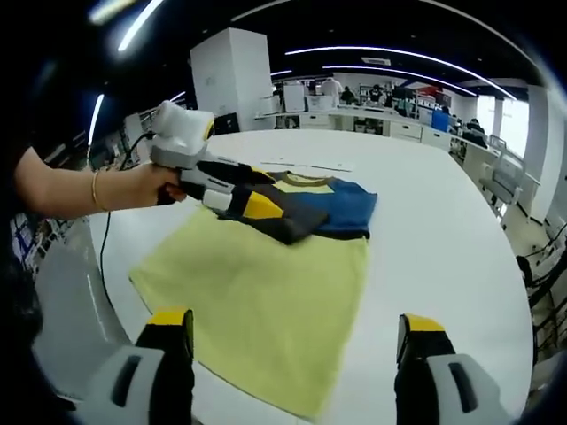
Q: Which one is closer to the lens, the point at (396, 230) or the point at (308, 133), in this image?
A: The point at (396, 230)
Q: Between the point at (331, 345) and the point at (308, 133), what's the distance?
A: 92.6 cm
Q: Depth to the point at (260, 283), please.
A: 22.4 cm
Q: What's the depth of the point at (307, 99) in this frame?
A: 201.7 cm
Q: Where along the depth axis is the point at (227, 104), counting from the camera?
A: 231.0 cm
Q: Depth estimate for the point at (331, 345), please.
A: 15.5 cm
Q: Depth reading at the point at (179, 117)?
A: 14.6 cm
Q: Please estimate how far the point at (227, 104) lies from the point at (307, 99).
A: 126.1 cm
